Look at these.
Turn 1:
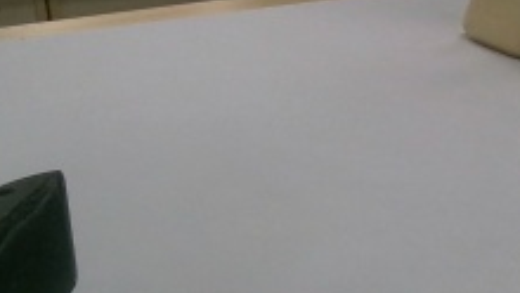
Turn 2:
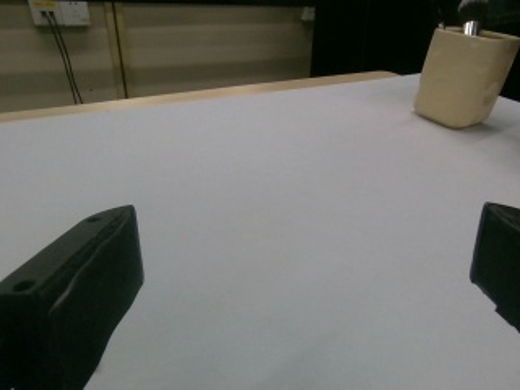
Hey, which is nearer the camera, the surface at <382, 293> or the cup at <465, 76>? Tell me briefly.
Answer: The surface at <382, 293> is nearer the lens.
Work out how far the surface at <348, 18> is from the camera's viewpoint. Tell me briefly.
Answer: Depth: 137.7 cm.
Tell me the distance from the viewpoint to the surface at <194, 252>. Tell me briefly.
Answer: 23.0 cm or so.
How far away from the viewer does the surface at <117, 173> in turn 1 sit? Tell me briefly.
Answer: About 27.3 cm.
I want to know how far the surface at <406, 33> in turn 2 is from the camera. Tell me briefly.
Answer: Depth: 125.7 cm.
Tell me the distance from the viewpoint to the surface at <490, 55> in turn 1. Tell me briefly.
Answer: I'd say 46.1 cm.
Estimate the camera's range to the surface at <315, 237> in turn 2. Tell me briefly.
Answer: It's about 24.9 cm away.
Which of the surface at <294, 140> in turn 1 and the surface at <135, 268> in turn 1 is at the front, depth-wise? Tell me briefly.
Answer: Pretty sure it's the surface at <135, 268> in turn 1.
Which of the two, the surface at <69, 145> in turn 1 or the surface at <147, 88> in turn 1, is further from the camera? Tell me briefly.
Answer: The surface at <147, 88> in turn 1 is more distant.
